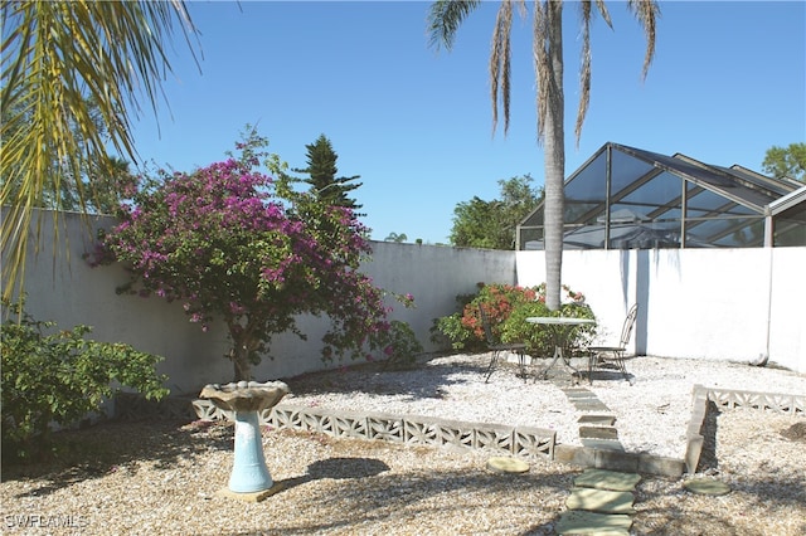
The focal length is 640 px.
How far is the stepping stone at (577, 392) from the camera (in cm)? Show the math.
Opposite edges: (563, 392), (593, 392)
Physical span ~ 34.7 cm
Apparent span = 593 - 563 = 30 px
Distance from the camera = focal length * physical span / apparent span = 640 * 34.7 / 30 = 740.3 cm
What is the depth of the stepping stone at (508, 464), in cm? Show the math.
Opposite edges: (486, 463), (529, 467)
Physical span ~ 31.8 cm
Apparent span = sqrt((529 - 486)**2 + (467 - 463)**2) = 43 px
Distance from the camera = focal length * physical span / apparent span = 640 * 31.8 / 43 = 473.3 cm
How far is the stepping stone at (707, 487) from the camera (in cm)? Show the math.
Opposite edges: (683, 485), (730, 488)
Physical span ~ 31.3 cm
Apparent span = sqrt((730 - 683)**2 + (488 - 485)**2) = 47 px
Distance from the camera = focal length * physical span / apparent span = 640 * 31.3 / 47 = 426.2 cm
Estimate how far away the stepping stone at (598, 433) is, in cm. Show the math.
Opposite edges: (579, 432), (617, 433)
Physical span ~ 32.5 cm
Apparent span = sqrt((617 - 579)**2 + (433 - 432)**2) = 38 px
Distance from the camera = focal length * physical span / apparent span = 640 * 32.5 / 38 = 547.4 cm
